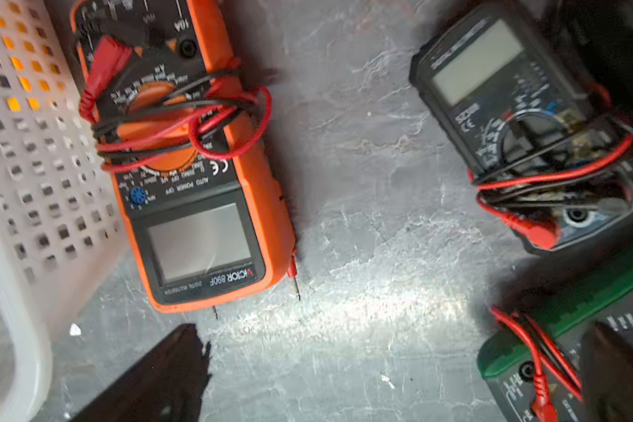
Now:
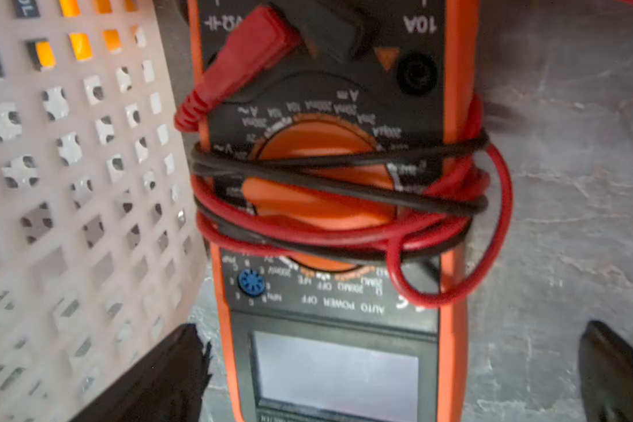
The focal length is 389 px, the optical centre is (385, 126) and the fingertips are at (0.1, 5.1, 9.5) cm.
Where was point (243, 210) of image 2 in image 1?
[118, 142]
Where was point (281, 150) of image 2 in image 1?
[134, 107]
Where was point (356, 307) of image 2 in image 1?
[194, 184]
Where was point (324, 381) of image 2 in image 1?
[192, 247]
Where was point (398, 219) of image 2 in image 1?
[193, 116]
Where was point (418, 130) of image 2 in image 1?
[196, 73]
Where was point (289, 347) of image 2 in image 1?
[167, 230]
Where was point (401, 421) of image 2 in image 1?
[241, 257]
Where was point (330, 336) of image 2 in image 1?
[186, 212]
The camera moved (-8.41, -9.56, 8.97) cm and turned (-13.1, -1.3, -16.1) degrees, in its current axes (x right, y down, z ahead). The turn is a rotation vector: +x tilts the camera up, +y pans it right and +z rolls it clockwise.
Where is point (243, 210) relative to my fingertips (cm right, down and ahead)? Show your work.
Same point in image 1: (118, 142)
Lens distortion: small
Corrected for the turn = (118, 142) rotated by (13.1, 1.3, 16.1) degrees = (139, -22)
Parallax in y = -22 - 210 = -232 px
Pixels from centre = -22 - 126 = -148 px
Depth = (focal length * move down - pixels from centre * move ahead) / parallax = (389 * (-9.56) - (-148) * 8.97) / (-232) = (-3718.84 - (-1327.56)) / (-232) = -2391.28 / (-232) = 10.3 cm
Right of the camera = (x - centre x) * depth / focal length = (243 - 385) * 10.3 / 389 = -3.8 cm
Down from the camera = (y - centre y) * depth / focal length = (210 - 126) * 10.3 / 389 = 2.2 cm
Offset = (right, down, depth) - fingertips = (-3.8, 2.2, 10.3) - (0.1, 5.1, 9.5) = (-3.9, -2.9, 0.8) cm
Would closing now pinch that exact spot? no
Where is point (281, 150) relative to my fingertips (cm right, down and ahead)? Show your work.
Same point in image 1: (134, 107)
Lens distortion: small
Corrected for the turn = (134, 107) rotated by (13.1, 1.3, 16.1) degrees = (160, -55)
Parallax in y = -55 - 150 = -205 px
Pixels from centre = -55 - 126 = -181 px
Depth = (focal length * move down - pixels from centre * move ahead) / parallax = (389 * (-9.56) - (-181) * 8.97) / (-205) = (-3718.84 - (-1623.57)) / (-205) = -2095.27 / (-205) = 10.2 cm
Right of the camera = (x - centre x) * depth / focal length = (281 - 385) * 10.2 / 389 = -2.7 cm
Down from the camera = (y - centre y) * depth / focal length = (150 - 126) * 10.2 / 389 = 0.6 cm
Offset = (right, down, depth) - fingertips = (-2.7, 0.6, 10.2) - (0.1, 5.1, 9.5) = (-2.8, -4.5, 0.7) cm
Would closing now pinch that exact spot? no
